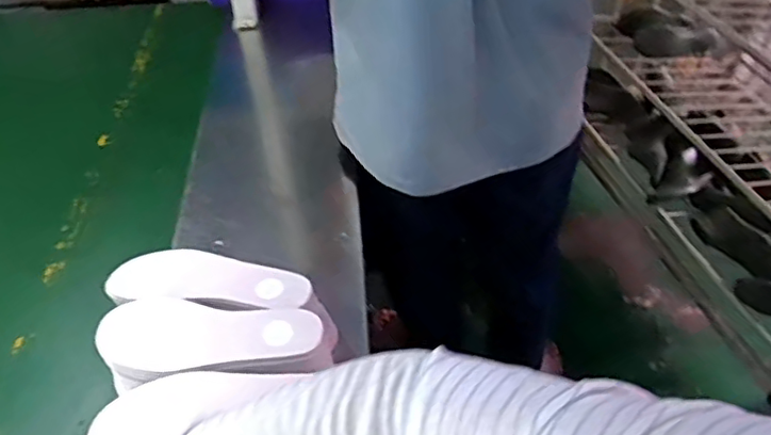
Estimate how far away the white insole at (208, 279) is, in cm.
63.5
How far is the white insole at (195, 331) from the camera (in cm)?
58.8
